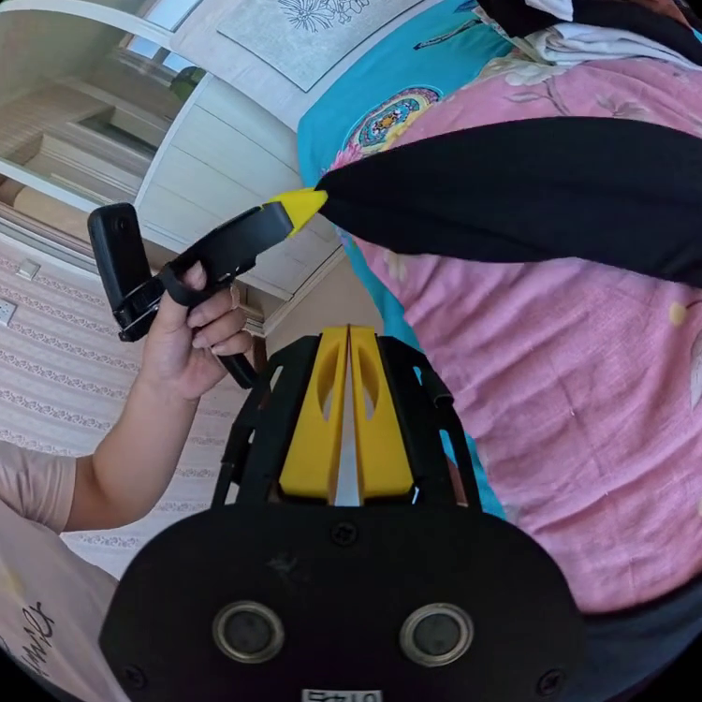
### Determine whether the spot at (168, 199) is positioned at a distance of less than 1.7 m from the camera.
Yes.

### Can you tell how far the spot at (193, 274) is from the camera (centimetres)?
14.5 cm.

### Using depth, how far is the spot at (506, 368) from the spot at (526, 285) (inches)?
2.0 in.

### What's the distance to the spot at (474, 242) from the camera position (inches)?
6.1 in.

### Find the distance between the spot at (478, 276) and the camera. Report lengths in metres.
0.156 m.

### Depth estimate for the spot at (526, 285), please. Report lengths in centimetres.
13.3 cm.

